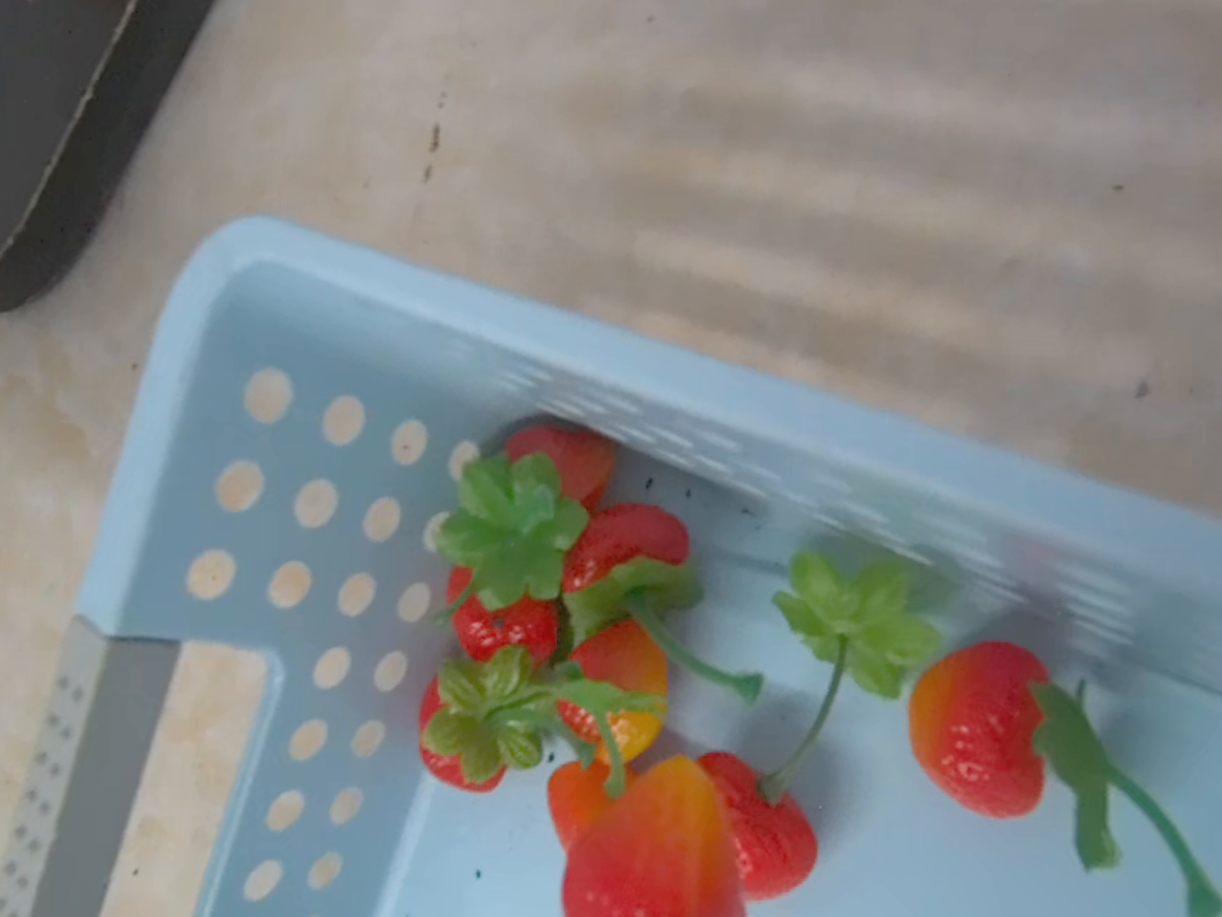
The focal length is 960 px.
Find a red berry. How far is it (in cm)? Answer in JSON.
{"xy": [973, 698], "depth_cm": 14.9}
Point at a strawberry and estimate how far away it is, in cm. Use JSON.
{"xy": [574, 454], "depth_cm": 18.1}
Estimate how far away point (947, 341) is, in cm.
16.7
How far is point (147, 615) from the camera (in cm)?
14.5
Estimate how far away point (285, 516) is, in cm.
15.9
